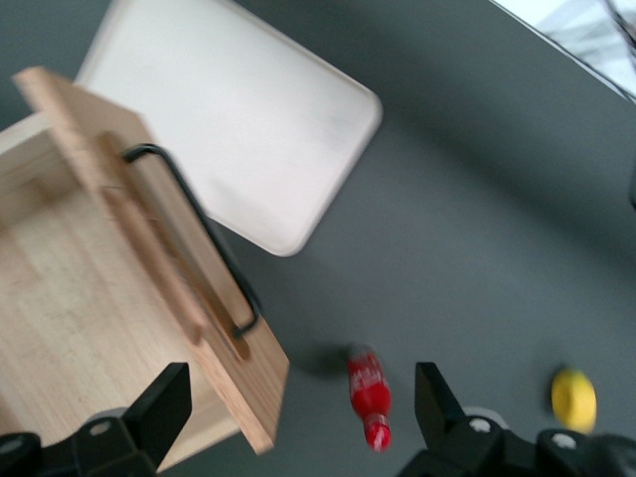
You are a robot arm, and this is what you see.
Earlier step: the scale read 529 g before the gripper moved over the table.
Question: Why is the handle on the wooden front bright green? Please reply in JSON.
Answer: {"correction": "The handle is not green; it is black.", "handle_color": "black"}

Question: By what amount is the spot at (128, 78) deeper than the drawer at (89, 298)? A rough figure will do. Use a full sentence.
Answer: From the viewpoint, the spot at (128, 78) is farther than the drawer at (89, 298) by approximately 19 cm.

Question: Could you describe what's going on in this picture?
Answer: A gray surface is seen from above, with an open wooden drawer on the left and a pale rounded tray or board beside it. A small red bottle and a yellow object lie toward the lower right. Black gripper fingers reach in from the bottom edge.

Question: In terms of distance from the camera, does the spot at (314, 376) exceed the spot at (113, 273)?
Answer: yes

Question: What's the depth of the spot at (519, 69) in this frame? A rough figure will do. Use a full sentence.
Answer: In this image, the depth of the spot at (519, 69) is roughly 53 cm.

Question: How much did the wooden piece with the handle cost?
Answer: The photo gives no way to tell what it cost.

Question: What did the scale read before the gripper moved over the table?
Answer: The scale read 529 g.

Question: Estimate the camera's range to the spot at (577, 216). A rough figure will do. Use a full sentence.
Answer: The distance from the camera to the spot at (577, 216) is 56 cm.

